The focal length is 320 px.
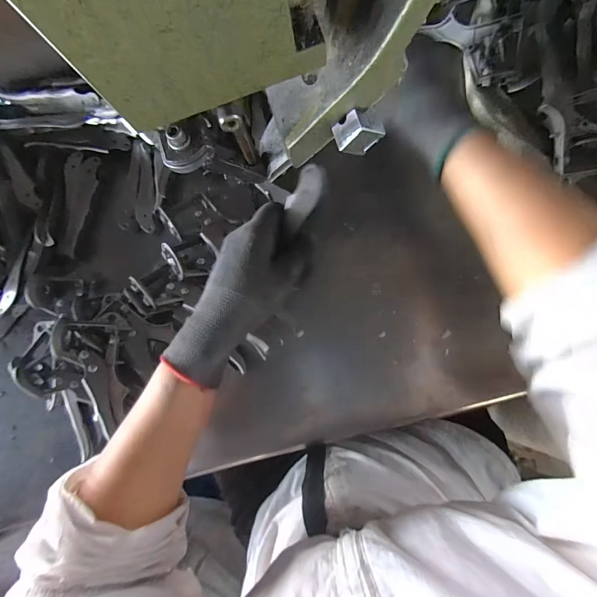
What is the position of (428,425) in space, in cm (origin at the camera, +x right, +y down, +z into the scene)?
(16.2, 15.8, 40.1)

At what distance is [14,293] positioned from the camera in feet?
1.243

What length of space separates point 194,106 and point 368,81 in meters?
0.085

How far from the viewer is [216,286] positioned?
243 mm

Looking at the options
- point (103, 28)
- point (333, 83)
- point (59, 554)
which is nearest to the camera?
point (103, 28)

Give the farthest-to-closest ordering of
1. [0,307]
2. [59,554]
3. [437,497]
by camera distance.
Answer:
[0,307] > [437,497] > [59,554]

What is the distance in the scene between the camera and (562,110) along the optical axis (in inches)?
12.52

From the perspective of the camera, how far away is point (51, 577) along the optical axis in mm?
197

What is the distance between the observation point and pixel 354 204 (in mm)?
460

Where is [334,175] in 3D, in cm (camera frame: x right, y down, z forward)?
(5.1, -17.2, 45.1)

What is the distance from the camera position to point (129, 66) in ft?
0.376

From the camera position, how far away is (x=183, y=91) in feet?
0.431

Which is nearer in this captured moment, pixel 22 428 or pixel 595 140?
pixel 595 140

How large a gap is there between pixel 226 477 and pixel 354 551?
327 millimetres

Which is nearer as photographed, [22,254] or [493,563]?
[493,563]

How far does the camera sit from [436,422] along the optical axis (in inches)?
16.19

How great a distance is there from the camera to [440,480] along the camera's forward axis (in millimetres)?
313

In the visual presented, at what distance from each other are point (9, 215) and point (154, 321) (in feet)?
0.731

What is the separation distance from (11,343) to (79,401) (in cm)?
15.1

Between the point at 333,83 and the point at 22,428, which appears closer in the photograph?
the point at 333,83

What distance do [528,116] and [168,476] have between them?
50.3cm

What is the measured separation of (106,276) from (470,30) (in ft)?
1.668

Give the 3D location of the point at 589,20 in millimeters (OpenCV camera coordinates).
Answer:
(300, -287, 332)
